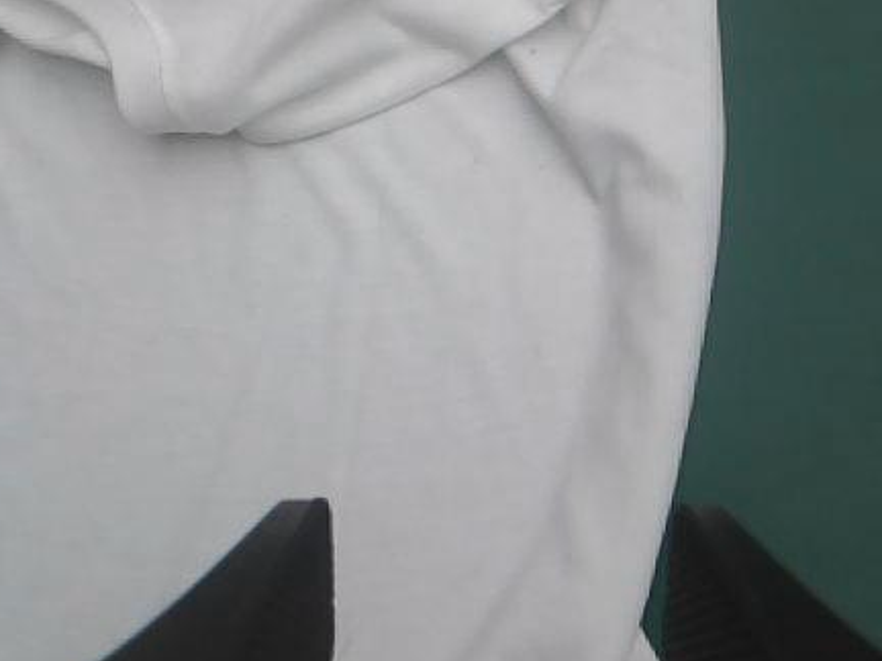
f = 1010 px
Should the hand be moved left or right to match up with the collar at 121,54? left
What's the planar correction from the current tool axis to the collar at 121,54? 14.0cm left, 2.8cm up
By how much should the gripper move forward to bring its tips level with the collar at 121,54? ~28.6cm
